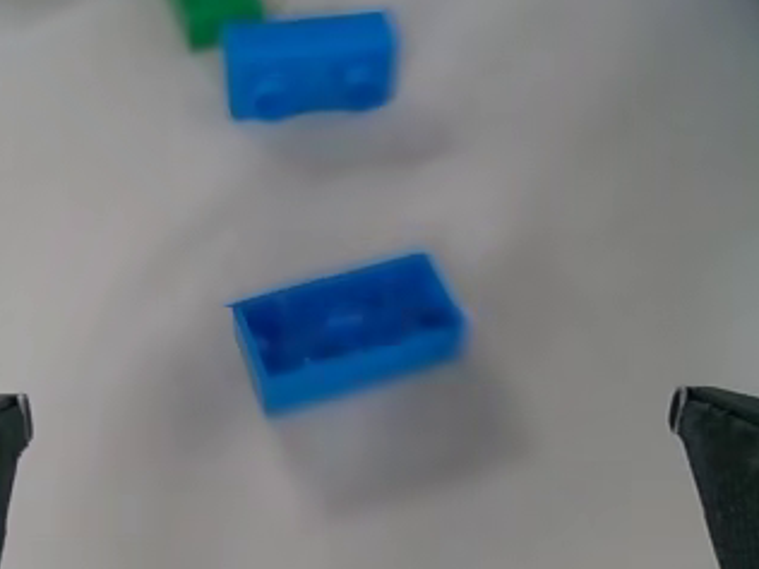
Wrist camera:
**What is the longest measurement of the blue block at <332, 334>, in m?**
0.035

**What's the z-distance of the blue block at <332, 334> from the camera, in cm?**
15.2

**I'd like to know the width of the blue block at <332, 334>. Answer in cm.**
1.9

